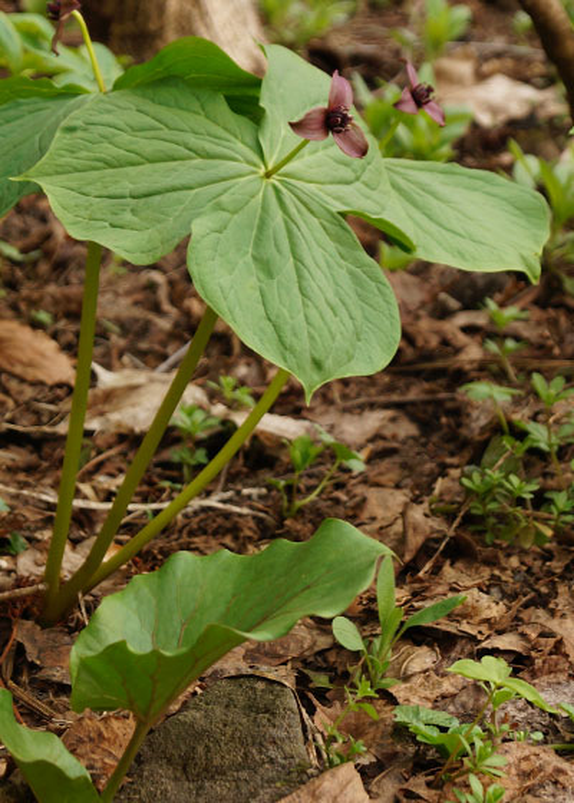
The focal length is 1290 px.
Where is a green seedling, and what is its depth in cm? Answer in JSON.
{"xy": [474, 733], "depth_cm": 59.7}
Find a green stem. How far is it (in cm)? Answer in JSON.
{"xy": [73, 423], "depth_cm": 67.9}
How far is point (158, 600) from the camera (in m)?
0.581
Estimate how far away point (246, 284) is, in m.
0.593
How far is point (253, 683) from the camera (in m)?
0.633
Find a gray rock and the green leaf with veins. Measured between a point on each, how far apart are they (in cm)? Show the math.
Gray rock: at (224, 749), depth: about 60.0 cm
Green leaf with veins: at (211, 614), depth: about 57.5 cm
Offset in the image plane: about 6.7 cm
Depth offset = 60.0 - 57.5 = 2.5 cm
Distance = sqrt(offset in the image plane^2 + depth offset^2) = sqrt(6.7^2 + 2.5^2) = 7.2 cm
